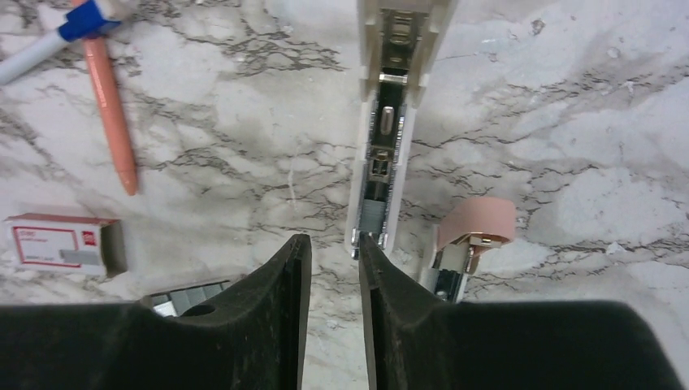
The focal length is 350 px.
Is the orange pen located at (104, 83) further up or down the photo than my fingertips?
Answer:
up
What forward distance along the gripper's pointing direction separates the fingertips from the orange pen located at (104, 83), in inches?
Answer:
4 in
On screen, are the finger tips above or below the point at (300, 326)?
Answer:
above
